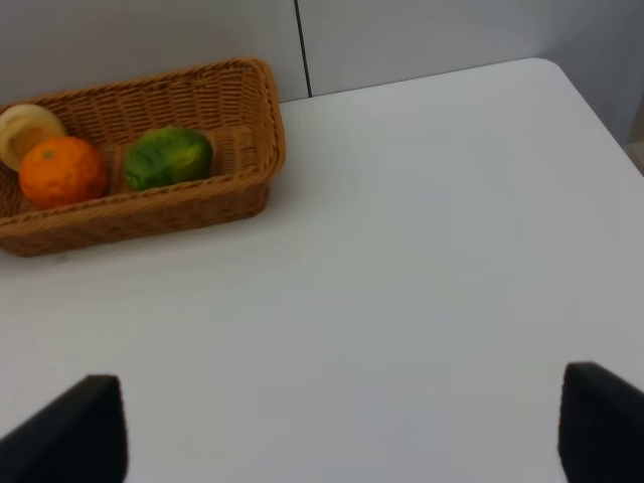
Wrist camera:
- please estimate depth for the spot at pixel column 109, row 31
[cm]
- Looks like 60.5 centimetres.
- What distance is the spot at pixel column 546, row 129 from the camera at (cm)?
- Estimated at 59.9 centimetres.
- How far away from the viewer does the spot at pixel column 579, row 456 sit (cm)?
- Estimated at 11.1 centimetres.
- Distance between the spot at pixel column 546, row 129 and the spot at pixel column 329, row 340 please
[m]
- My estimate is 0.319 metres.
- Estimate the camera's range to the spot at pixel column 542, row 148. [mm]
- Estimated at 580 millimetres.
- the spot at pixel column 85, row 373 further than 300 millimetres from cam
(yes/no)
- yes
